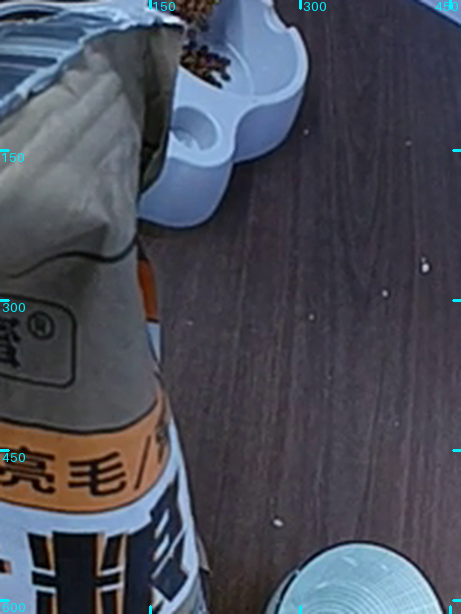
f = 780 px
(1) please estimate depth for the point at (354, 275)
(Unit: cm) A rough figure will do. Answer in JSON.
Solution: {"value_cm": 56}
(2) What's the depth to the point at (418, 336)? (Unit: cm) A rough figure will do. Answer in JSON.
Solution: {"value_cm": 56}
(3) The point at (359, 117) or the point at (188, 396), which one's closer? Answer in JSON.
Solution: {"value": "point at (188, 396)"}
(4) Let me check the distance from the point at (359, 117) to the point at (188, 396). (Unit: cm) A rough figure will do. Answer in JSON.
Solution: {"value_cm": 31}
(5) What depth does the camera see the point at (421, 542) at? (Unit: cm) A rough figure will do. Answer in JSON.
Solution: {"value_cm": 48}
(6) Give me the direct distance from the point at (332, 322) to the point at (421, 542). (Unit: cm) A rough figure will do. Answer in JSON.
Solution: {"value_cm": 16}
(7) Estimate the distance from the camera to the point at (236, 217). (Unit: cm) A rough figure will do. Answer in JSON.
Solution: {"value_cm": 53}
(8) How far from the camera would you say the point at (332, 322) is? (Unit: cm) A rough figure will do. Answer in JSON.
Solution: {"value_cm": 53}
